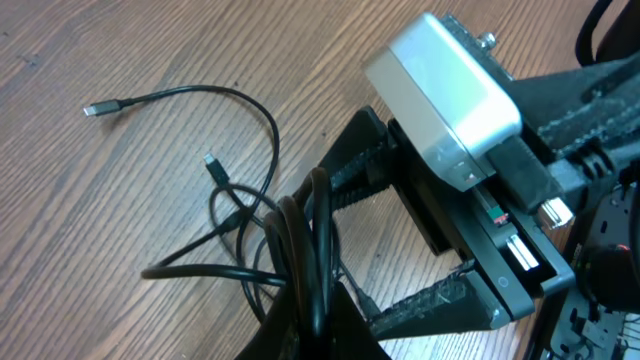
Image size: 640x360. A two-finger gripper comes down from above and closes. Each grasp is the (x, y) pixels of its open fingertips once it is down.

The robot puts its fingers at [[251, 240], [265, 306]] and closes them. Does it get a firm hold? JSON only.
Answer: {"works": true}

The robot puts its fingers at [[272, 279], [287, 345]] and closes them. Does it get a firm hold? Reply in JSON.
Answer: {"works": false, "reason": "finger_hits_object"}

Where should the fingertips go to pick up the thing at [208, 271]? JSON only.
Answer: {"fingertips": [[203, 302], [213, 236]]}

